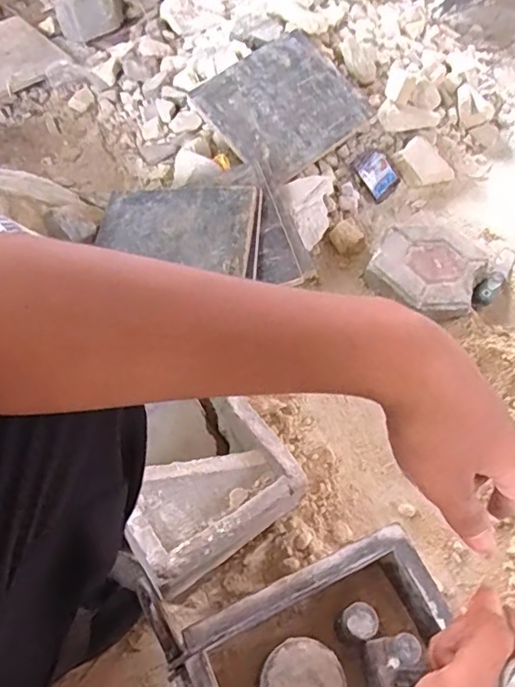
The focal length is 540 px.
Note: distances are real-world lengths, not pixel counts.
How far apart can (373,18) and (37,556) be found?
1325 millimetres

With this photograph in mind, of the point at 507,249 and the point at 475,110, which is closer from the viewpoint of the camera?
the point at 507,249

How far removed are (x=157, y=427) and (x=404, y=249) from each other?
505mm

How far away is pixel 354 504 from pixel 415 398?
48.5 centimetres

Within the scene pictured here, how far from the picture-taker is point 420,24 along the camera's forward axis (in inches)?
51.35

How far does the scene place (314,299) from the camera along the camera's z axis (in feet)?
0.82

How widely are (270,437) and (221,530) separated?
121 millimetres

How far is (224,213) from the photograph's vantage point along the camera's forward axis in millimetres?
842

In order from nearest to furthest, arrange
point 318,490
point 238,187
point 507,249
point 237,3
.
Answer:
point 318,490
point 238,187
point 507,249
point 237,3

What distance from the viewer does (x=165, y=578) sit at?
53.6cm

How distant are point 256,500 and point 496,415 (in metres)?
0.37

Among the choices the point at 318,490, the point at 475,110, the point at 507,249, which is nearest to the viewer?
the point at 318,490

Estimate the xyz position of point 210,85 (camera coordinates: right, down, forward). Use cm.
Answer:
(-8.7, -48.0, 99.7)

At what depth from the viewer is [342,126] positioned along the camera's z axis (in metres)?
0.98

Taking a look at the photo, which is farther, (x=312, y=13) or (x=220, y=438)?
(x=312, y=13)

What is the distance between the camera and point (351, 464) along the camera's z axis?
2.360 feet

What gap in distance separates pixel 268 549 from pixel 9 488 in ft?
1.39

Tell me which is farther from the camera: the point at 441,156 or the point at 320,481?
the point at 441,156

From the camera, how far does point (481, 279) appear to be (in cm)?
86.9

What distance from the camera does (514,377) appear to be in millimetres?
792

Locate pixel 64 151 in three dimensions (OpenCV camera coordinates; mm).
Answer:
(-378, -377, 1052)

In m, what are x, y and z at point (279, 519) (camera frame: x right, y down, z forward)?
(0.027, 0.212, 0.648)

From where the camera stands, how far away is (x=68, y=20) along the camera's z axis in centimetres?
121.2
